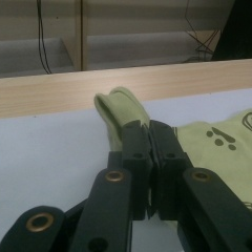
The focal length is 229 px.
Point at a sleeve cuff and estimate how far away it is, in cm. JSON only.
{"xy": [121, 105], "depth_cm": 14.3}
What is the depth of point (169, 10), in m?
1.329
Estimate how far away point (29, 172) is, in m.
0.171
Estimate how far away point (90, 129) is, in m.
0.210
